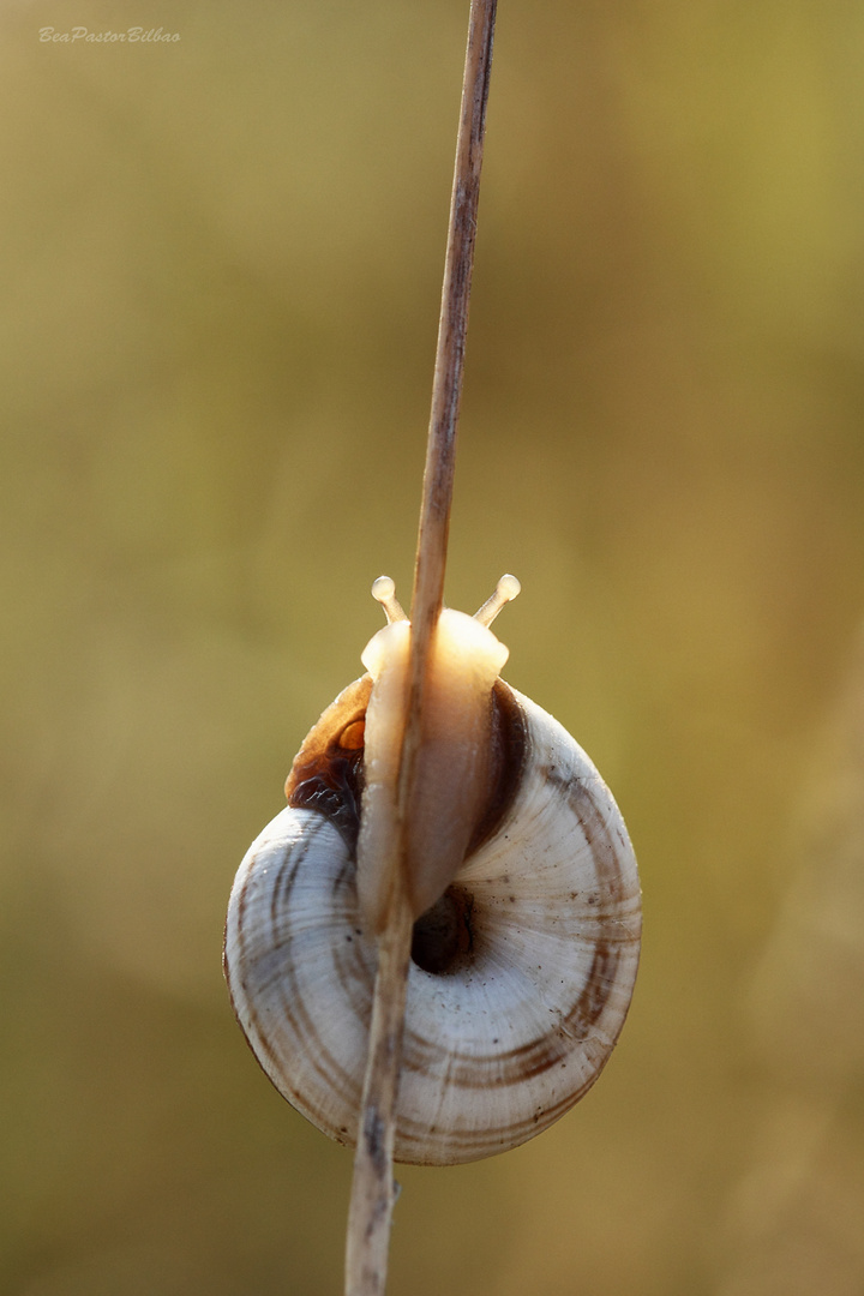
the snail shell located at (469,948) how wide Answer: 15 millimeters
